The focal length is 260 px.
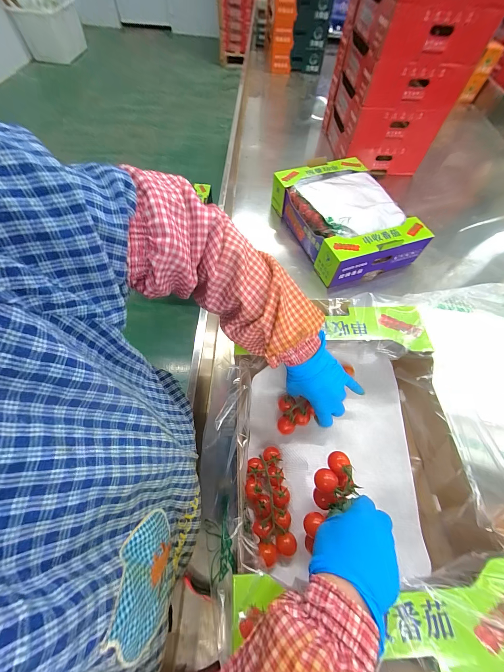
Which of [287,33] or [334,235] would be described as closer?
[334,235]

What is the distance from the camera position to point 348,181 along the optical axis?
778 mm

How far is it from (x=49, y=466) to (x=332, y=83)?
1.48m

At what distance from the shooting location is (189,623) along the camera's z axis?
1.262 ft

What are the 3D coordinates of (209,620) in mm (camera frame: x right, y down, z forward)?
(-64, 425, 382)

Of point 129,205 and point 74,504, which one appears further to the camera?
point 129,205

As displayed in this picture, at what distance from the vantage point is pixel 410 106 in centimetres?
81.8

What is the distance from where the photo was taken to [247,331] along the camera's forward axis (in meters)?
0.29

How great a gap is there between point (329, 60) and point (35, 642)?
2.65 metres

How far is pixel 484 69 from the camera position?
1277 mm

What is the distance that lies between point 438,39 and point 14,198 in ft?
3.63

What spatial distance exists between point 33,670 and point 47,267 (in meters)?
0.18

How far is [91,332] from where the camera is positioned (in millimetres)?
187

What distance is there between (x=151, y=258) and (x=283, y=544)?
0.35 metres

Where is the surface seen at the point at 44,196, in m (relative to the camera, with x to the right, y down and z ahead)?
(-0.120, -0.081, 0.148)

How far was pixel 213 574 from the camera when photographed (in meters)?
0.27

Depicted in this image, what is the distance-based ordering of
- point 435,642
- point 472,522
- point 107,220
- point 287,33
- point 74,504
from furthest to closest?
point 287,33, point 472,522, point 435,642, point 107,220, point 74,504

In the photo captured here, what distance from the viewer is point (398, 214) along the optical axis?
2.319 feet

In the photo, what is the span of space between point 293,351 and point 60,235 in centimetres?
24.4

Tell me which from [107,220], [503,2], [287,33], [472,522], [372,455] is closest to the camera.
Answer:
[107,220]

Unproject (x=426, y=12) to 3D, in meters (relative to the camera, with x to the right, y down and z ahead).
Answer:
(0.427, -0.796, 0.629)

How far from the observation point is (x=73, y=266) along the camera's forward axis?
16.8cm

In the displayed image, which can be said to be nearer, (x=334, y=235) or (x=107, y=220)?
(x=107, y=220)
